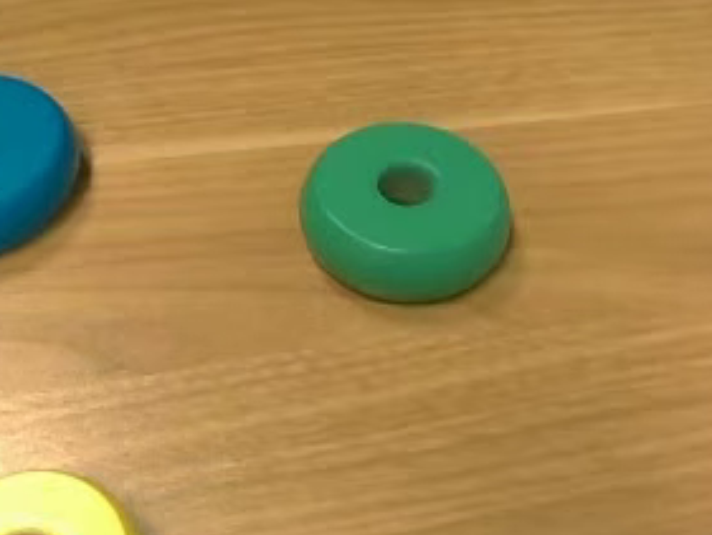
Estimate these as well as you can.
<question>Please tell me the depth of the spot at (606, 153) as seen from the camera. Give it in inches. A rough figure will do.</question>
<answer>12 inches</answer>
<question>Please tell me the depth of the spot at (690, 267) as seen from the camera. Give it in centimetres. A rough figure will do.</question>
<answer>29 centimetres</answer>
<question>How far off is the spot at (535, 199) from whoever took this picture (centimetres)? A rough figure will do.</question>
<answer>30 centimetres</answer>
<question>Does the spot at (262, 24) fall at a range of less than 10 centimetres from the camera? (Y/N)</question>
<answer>N</answer>
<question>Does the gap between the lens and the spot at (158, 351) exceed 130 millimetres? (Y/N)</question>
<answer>Y</answer>
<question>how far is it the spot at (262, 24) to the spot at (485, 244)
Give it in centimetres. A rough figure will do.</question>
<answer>14 centimetres</answer>
